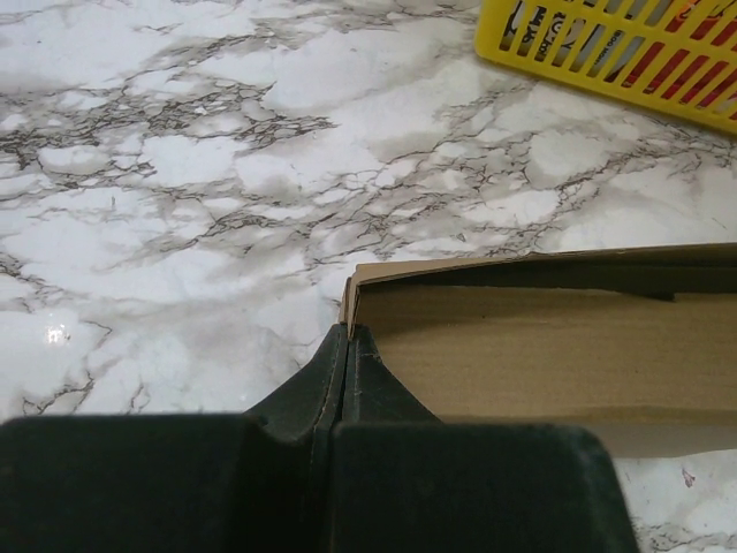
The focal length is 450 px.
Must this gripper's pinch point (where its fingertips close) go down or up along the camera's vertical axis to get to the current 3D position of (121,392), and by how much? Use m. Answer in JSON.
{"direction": "down", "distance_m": 0.036}

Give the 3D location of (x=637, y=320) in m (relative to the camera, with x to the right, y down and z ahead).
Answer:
(0.115, 0.017, 0.194)

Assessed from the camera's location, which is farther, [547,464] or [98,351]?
[98,351]

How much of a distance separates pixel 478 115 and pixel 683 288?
0.197 meters

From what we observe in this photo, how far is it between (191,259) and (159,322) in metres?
0.040

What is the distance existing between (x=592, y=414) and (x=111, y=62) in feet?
1.194

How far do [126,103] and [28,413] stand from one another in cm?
20.1

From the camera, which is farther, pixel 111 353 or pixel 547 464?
pixel 111 353

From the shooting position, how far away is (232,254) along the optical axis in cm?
26.1

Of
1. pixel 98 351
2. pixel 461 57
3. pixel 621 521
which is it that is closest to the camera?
pixel 621 521

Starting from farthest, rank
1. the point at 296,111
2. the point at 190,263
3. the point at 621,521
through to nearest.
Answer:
the point at 296,111, the point at 190,263, the point at 621,521

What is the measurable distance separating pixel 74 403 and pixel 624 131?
0.414 meters

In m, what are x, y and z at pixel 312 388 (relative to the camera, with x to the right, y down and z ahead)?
(-0.012, 0.022, 0.093)

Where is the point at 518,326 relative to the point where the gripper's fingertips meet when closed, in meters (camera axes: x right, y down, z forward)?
(0.065, -0.001, 0.030)

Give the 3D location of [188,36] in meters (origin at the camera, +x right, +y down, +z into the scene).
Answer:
(-0.137, -0.183, 0.333)

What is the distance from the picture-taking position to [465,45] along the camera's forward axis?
0.374 metres

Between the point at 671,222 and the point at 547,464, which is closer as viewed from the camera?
the point at 547,464

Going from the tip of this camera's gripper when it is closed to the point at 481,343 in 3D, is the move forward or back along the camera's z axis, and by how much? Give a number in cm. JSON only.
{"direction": "forward", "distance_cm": 2.3}

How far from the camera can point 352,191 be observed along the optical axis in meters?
0.293

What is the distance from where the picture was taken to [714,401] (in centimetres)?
18.6

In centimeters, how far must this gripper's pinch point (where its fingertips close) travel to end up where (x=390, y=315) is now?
2.6

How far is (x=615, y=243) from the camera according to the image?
305 millimetres

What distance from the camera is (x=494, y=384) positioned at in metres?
0.166

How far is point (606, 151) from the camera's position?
13.52 inches

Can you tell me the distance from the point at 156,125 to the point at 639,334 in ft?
0.994

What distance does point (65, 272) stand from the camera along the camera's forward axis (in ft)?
0.796

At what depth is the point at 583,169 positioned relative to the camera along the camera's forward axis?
1.087ft
